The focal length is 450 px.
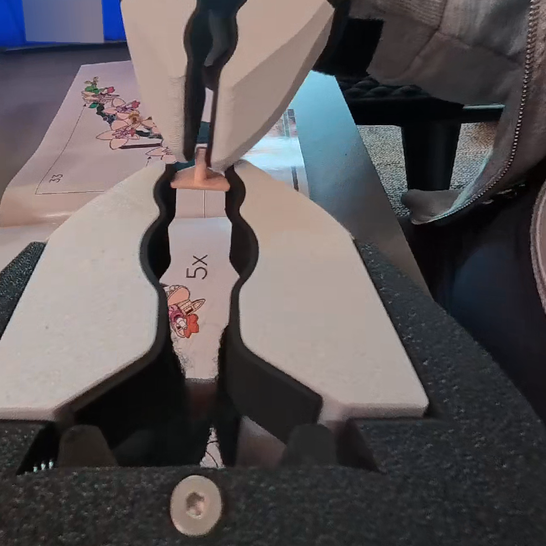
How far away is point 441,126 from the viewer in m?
0.405

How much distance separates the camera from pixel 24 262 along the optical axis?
8.4 centimetres

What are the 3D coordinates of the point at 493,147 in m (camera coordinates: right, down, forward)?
(0.124, -0.076, 0.274)

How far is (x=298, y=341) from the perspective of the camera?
3.06 inches

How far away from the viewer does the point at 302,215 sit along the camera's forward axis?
0.104 m

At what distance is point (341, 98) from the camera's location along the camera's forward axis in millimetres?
300

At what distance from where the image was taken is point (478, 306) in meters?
0.287

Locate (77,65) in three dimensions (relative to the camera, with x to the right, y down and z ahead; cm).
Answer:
(-17.0, -18.1, 34.1)

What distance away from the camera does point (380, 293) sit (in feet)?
0.289

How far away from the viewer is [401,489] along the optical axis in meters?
0.059

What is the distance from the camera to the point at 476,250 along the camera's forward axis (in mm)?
308

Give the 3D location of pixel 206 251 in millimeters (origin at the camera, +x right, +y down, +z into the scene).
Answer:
(-34, -13, 220)
